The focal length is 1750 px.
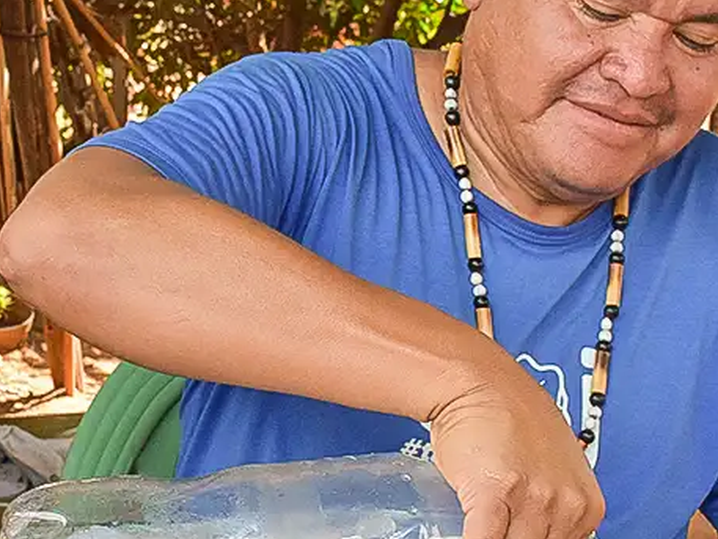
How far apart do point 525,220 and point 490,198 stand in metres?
0.05

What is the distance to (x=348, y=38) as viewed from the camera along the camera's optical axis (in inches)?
405

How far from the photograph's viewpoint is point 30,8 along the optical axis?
789 cm

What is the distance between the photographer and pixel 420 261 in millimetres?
2153

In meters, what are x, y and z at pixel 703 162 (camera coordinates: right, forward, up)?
(0.46, 2.29, 0.14)

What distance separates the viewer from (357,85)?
2234 millimetres

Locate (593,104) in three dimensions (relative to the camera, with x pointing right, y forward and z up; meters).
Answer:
(0.28, 2.09, 0.20)

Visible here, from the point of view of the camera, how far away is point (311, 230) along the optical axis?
2.15m

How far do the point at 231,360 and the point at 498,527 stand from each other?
12.4 inches

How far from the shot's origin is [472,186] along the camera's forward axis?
86.4 inches

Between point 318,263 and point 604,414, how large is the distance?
533mm

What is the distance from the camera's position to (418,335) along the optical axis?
5.60 feet

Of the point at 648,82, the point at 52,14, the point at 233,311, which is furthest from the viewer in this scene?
the point at 52,14

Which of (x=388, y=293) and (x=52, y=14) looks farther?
(x=52, y=14)

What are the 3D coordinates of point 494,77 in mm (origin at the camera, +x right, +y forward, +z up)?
(167, 2155, 236)

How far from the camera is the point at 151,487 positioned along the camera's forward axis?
81.0 inches

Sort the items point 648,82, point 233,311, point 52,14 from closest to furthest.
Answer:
point 233,311, point 648,82, point 52,14

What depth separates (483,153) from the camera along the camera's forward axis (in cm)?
220

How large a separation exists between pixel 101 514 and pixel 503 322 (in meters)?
0.54

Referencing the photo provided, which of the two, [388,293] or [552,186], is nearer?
[388,293]

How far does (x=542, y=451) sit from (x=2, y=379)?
6.65 metres

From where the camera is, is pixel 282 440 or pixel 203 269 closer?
pixel 203 269

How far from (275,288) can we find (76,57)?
799cm
